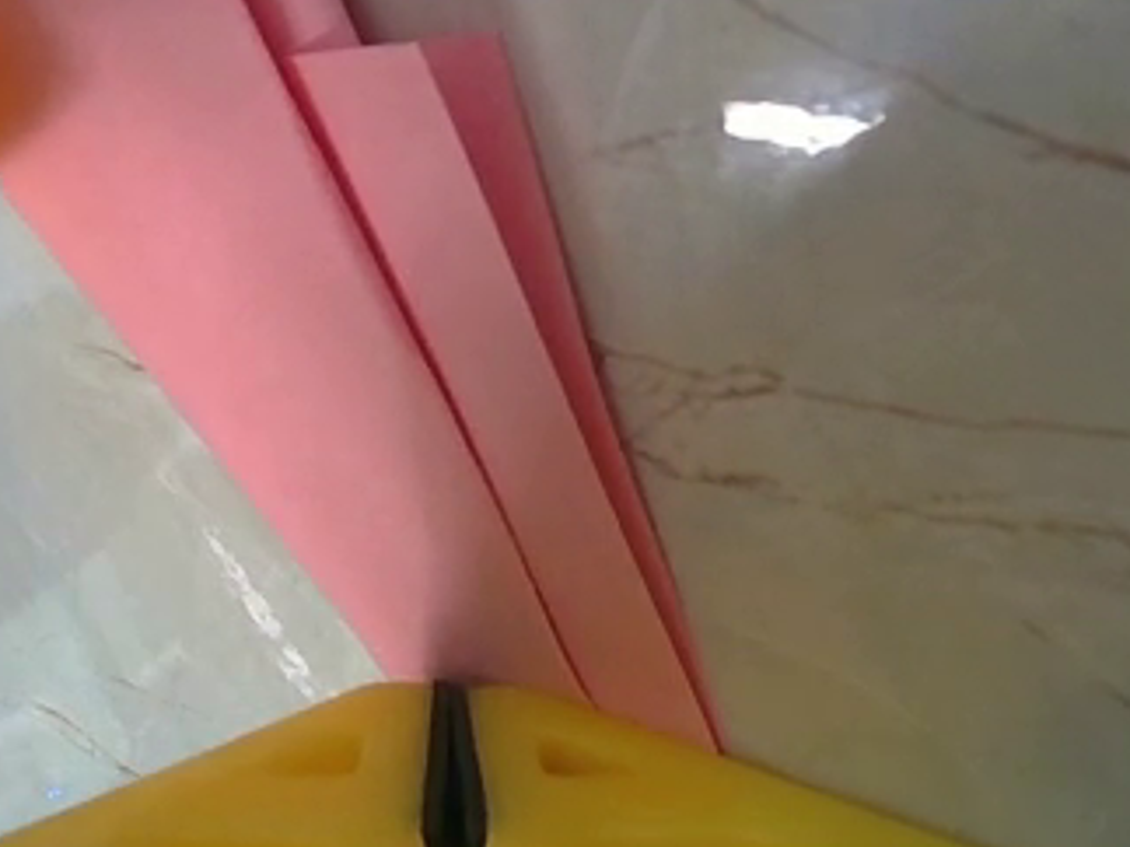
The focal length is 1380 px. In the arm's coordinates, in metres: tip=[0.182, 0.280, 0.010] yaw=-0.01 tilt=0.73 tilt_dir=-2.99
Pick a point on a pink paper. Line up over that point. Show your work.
Pink paper: pixel (376, 106)
Spot straight below the gripper: (482, 725)
Offset right in the picture ~ -0.005 m
Offset up in the picture ~ 0.047 m
Picture right, in the arm's axes = (cos(yaw), sin(yaw)) = (cos(-0.01), sin(-0.01)) = (1.000, -0.010)
Picture up, in the arm's axes = (-sin(yaw), cos(yaw)) = (0.010, 1.000)
Move = offset right * picture right + offset up * picture up = -0.005 * (1.000, -0.010) + 0.047 * (0.010, 1.000) = (-0.005, 0.047) m
New position = tip + move = (0.182, 0.280) + (-0.005, 0.047) = (0.177, 0.327) m
Length of the move = sqrt((-0.005)**2 + 0.047**2) = 0.047 m
Lined up before moving (within 0.02 m)? 0.047 >= 0.02, so no
